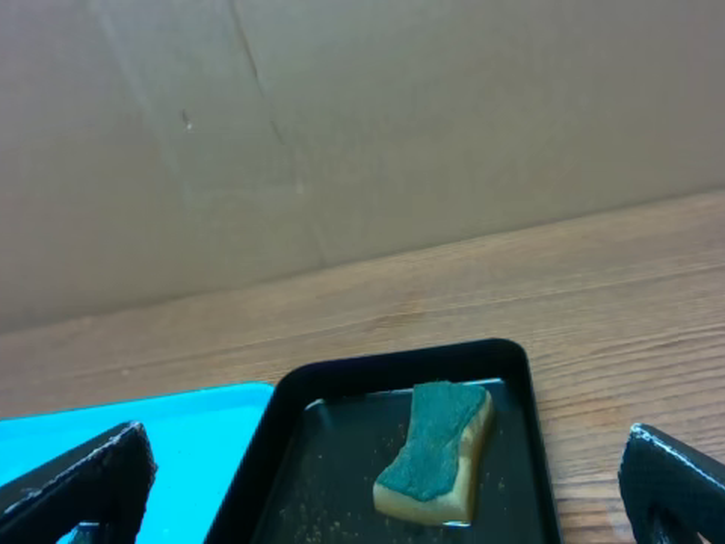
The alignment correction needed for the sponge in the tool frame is two centimetres to the right and fifteen centimetres down.
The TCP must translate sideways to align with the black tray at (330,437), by four centimetres to the left.
